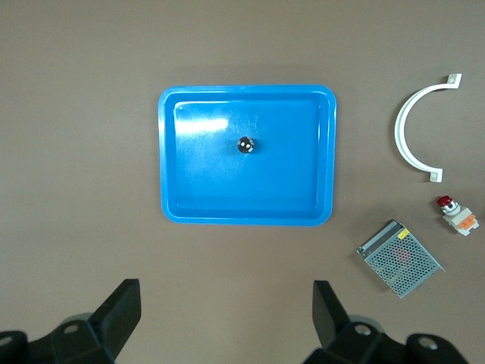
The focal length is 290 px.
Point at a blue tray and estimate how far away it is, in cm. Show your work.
Location: (278, 183)
Endpoints: (160, 155), (333, 155)
Apparent span = 333 − 160 = 173 px
Actual span ≈ 33.4 cm
Depth = focal length × actual span ÷ apparent span = 290 × 33.4 ÷ 173 = 56.0 cm
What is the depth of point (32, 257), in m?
0.650
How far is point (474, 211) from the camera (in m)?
0.576
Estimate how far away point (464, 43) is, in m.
0.534
